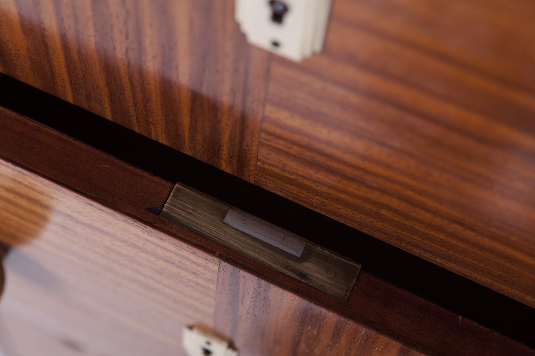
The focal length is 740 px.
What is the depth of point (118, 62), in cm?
21.0
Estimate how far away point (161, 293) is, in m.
0.263
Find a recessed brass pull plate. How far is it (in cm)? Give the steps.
Position in the image: (261, 241)
Edge pixels: (168, 199), (354, 282)
Size in the image = √((354 - 168)² + (282 - 199)²) = 204 px
Actual size ≈ 6.3 cm
Distance = focal length · actual size / size in the image = 740 · 6.3 / 204 = 22.9 cm
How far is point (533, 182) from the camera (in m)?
0.178
